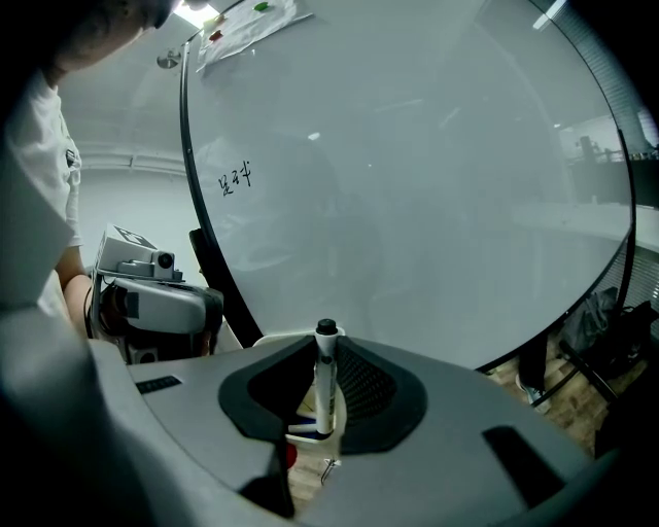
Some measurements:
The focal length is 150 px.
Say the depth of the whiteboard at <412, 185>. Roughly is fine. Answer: It's 11 cm away.
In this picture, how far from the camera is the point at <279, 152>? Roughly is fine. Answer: 13 cm.
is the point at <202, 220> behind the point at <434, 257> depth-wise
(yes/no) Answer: Yes.
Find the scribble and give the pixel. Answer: <236, 178>
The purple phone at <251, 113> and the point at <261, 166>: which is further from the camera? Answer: I can't see the purple phone here.
